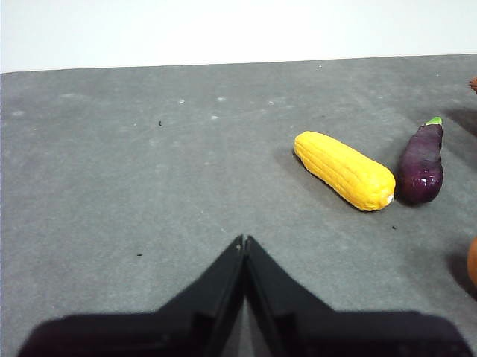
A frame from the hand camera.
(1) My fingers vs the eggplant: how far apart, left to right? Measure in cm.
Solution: right 16.9
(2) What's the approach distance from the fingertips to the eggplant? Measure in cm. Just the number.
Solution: 19.5
